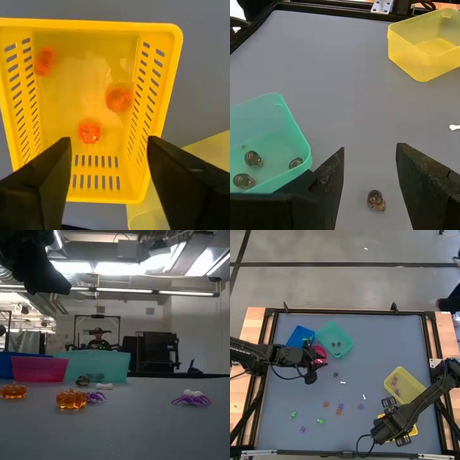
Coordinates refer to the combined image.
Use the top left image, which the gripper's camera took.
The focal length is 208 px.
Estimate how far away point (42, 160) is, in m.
0.078
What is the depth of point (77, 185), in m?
0.198
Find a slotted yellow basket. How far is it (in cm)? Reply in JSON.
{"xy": [84, 101], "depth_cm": 20.0}
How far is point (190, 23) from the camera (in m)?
0.165
